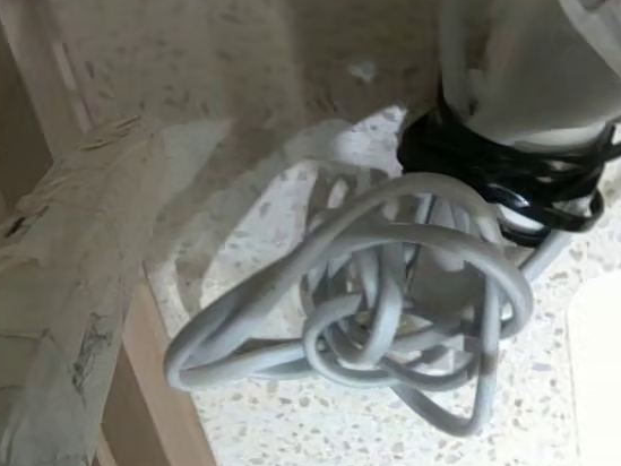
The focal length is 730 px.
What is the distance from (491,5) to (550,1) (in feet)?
0.10

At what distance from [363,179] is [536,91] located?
8.3 centimetres

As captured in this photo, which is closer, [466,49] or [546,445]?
[466,49]

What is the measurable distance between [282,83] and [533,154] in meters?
0.08

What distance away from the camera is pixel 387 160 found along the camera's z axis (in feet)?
0.76

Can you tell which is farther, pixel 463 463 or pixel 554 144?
pixel 463 463

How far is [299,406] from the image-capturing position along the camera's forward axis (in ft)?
0.88

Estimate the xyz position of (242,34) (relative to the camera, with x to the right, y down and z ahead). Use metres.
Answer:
(-0.020, -0.059, 0.215)

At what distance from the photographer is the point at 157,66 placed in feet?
0.72

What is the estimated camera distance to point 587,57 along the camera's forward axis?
147mm

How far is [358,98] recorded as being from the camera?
224mm

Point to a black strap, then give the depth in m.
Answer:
[517, 167], 0.177 m

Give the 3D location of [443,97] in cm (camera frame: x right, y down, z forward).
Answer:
(3.6, -3.6, 19.1)

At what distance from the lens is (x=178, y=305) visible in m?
0.25

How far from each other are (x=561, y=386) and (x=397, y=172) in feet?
0.35

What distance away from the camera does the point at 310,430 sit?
0.27 metres

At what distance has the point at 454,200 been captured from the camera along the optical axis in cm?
17.4
